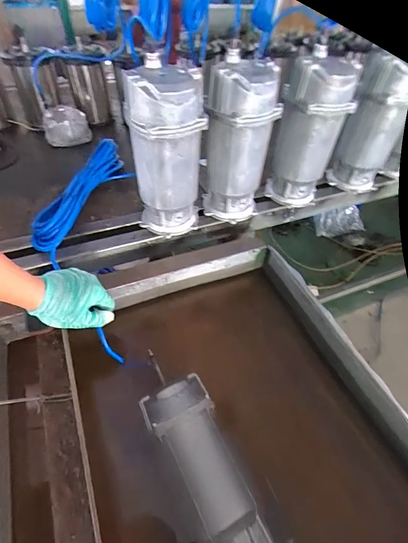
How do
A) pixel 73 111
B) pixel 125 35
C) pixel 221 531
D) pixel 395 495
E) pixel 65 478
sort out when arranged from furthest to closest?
pixel 73 111 → pixel 125 35 → pixel 395 495 → pixel 221 531 → pixel 65 478

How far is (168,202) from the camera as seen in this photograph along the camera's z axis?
1.982ft

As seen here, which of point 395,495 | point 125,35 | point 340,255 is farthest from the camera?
point 340,255

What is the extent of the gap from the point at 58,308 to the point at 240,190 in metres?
0.42

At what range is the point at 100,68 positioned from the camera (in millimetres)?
930

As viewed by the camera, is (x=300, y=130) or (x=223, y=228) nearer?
(x=300, y=130)

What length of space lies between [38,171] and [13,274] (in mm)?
624

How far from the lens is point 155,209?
0.63m

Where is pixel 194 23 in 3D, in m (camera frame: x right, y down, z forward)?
(-0.023, -0.618, 0.750)

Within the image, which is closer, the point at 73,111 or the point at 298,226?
the point at 73,111

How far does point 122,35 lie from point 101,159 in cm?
30.2

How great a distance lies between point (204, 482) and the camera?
0.46 metres

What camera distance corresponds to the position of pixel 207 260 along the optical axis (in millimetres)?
637

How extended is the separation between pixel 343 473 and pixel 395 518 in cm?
8.8

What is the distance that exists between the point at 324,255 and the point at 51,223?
1699mm

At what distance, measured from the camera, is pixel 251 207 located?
0.73 metres

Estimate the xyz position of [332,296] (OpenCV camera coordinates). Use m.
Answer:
(0.610, 0.120, 1.434)

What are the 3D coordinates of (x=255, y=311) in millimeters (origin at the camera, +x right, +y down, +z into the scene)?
(133, 105, 776)

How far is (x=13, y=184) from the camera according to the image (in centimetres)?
79.8

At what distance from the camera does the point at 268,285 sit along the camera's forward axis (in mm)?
742

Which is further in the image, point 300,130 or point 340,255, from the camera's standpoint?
point 340,255

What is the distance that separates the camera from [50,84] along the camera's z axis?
954mm

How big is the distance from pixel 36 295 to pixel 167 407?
280 millimetres
